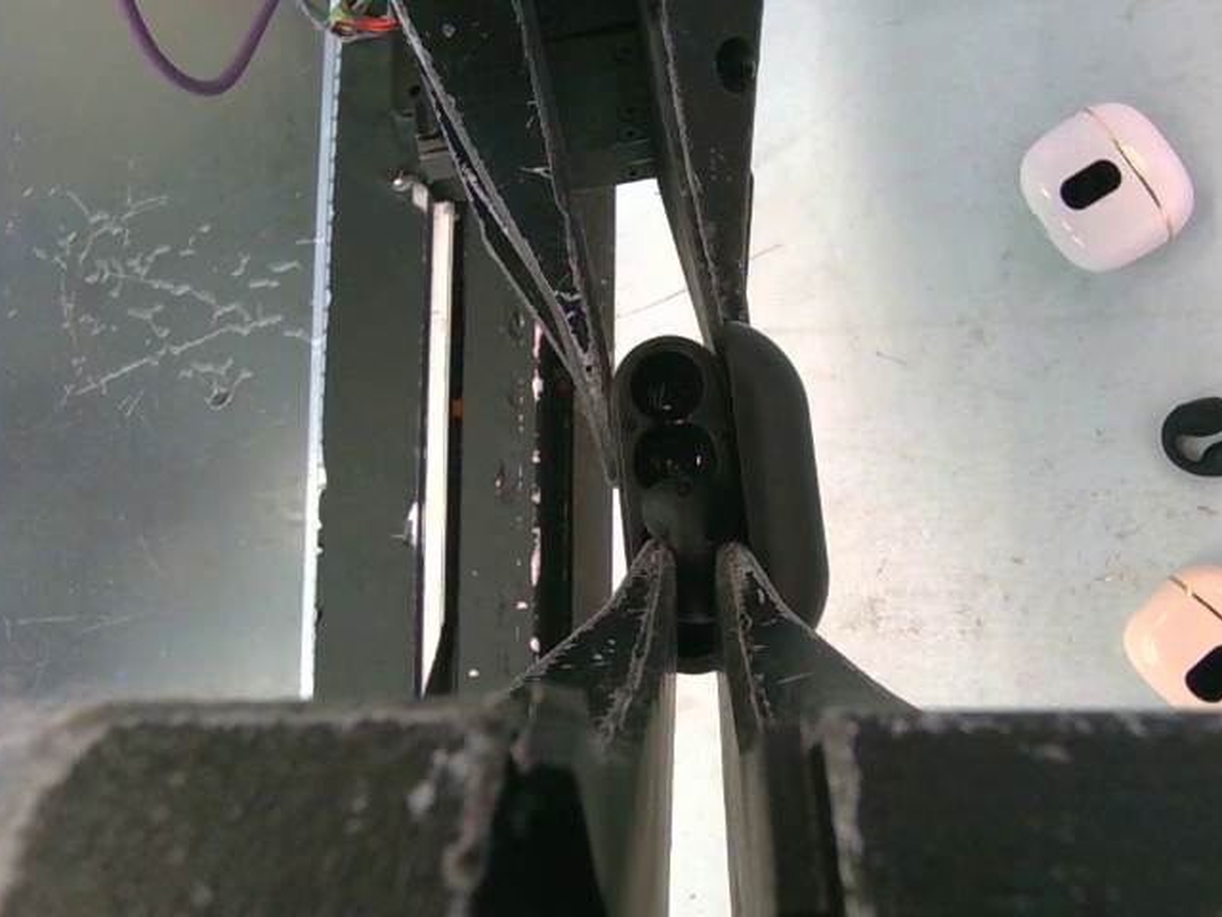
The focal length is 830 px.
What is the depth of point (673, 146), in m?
0.154
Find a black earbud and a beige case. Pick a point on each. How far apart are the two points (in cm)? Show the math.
Black earbud: pixel (1196, 419), depth ~ 26.8 cm
Beige case: pixel (1207, 612), depth ~ 25.1 cm
Gap in the image plane ~ 6.1 cm
Depth gap = 26.8 - 25.1 = 1.7 cm
Distance = sqrt(gap in the image plane**2 + depth gap**2) = sqrt(6.1**2 + 1.7**2) = 6.3 cm
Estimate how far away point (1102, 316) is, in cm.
28.8
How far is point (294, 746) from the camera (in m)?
0.034
